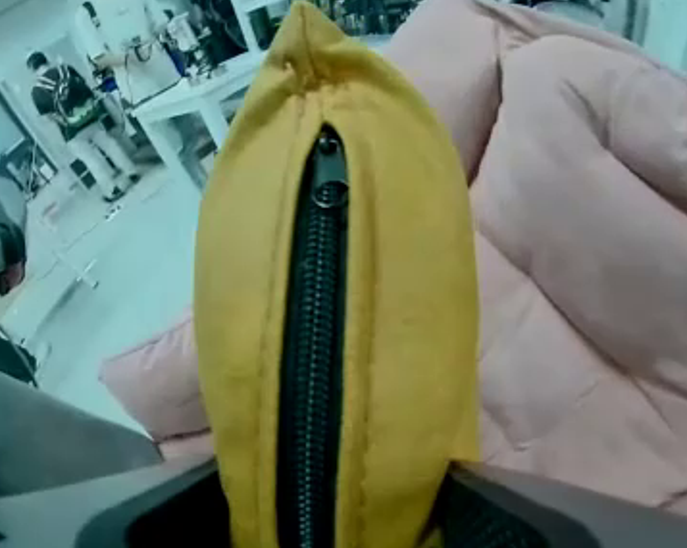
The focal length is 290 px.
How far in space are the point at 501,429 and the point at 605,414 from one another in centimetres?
12.2

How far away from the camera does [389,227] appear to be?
88 millimetres

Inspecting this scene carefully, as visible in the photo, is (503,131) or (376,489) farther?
(503,131)

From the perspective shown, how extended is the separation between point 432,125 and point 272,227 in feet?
0.225

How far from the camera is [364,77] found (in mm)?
97

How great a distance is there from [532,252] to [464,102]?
15.7 centimetres

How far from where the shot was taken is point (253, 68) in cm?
90.5

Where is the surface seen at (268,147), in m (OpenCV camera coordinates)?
(-0.025, -0.043, 0.094)

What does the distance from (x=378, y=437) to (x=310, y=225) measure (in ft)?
0.218

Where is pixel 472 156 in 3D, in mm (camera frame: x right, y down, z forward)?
(131, -123, 281)

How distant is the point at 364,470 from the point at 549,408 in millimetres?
248

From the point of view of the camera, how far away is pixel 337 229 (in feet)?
0.295

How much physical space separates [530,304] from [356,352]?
25.0 centimetres

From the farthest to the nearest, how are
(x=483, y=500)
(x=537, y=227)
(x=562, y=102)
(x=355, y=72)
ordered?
(x=537, y=227) → (x=562, y=102) → (x=355, y=72) → (x=483, y=500)

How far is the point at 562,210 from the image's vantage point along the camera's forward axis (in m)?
0.197

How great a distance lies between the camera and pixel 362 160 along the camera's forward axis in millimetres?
91

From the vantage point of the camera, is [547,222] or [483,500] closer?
[483,500]

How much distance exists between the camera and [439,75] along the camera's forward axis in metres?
0.262

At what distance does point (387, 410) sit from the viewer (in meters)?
0.076

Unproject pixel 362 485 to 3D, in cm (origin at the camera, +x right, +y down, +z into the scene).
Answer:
(0.6, 6.1, 7.0)

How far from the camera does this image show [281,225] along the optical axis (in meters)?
0.084

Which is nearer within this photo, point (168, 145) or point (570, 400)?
point (570, 400)

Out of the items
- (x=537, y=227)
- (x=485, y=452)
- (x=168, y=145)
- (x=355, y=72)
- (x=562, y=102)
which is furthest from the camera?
(x=168, y=145)
